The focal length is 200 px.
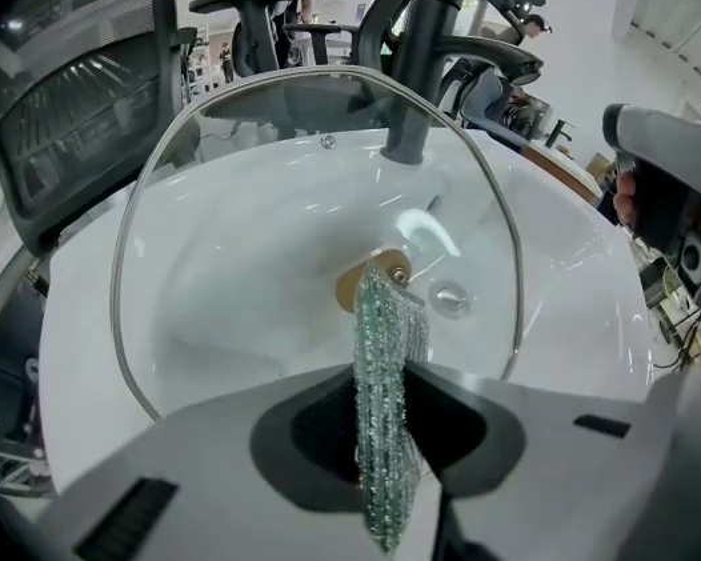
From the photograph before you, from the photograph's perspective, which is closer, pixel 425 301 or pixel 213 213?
pixel 213 213

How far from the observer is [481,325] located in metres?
0.22

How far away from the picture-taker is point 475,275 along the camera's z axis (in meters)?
0.26

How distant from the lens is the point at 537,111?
4.204 feet

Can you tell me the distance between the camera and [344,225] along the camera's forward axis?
0.479 feet

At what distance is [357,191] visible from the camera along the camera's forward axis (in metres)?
0.15

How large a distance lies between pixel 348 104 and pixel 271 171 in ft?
1.35

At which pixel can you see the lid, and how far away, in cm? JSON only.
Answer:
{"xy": [255, 239], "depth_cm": 11.6}

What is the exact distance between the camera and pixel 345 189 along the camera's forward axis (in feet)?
0.48

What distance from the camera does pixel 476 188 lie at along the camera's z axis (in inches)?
9.05

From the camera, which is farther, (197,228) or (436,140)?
(436,140)

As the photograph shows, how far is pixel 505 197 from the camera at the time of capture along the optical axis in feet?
0.93

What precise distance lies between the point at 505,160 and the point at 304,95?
0.45m

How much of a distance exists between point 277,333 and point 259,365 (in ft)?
0.11

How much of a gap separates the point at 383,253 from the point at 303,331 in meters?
0.09

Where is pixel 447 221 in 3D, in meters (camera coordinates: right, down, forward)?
(0.118, -0.072, 0.223)

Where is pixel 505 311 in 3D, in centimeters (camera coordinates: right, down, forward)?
(21.0, 4.6, 22.6)

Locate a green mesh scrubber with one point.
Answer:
[383,367]

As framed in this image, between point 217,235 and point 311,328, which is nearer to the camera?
point 217,235
